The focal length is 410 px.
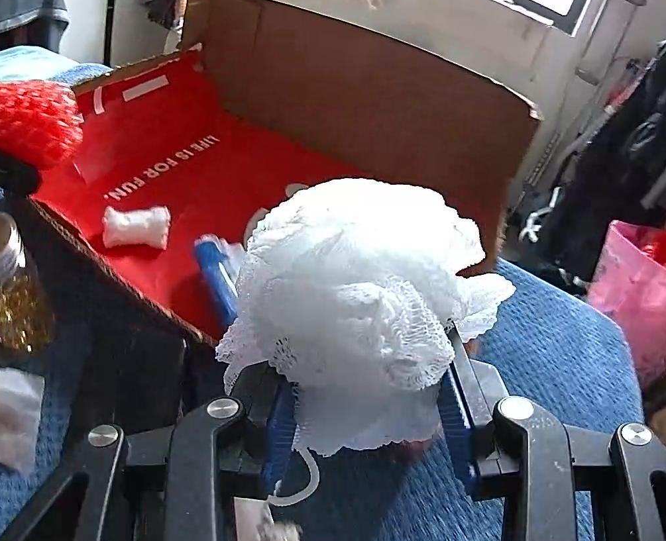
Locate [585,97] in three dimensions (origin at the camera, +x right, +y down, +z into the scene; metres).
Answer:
(1.032, -0.693, 1.335)

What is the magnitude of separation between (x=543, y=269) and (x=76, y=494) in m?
1.30

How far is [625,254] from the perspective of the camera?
648 millimetres

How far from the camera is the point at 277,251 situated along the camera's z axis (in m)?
0.10

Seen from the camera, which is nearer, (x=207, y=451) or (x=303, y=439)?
(x=207, y=451)

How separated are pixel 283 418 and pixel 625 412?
1.050 feet

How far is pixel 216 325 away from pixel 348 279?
0.556 feet

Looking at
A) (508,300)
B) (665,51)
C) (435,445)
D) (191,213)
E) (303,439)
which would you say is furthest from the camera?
(665,51)

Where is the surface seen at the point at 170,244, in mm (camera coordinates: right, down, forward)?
(-116, -17, 277)

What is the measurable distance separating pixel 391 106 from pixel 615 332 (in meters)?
0.32

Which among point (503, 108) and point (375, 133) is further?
point (375, 133)

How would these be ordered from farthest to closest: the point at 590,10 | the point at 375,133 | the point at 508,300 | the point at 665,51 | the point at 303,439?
the point at 590,10 > the point at 665,51 > the point at 375,133 > the point at 508,300 > the point at 303,439

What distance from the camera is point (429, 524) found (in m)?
0.19

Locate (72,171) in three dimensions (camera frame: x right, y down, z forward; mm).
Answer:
(-220, -76, 285)

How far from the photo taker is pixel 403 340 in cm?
8.5

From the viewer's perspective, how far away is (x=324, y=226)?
99 mm

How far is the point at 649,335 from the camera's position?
609mm

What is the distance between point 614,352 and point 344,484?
0.931 ft

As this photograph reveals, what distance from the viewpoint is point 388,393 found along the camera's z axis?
0.285ft

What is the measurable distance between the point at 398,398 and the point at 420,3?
73.43 inches

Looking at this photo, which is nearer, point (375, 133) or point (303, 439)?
point (303, 439)

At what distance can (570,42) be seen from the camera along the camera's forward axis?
1281 mm

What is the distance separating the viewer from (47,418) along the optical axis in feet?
0.57
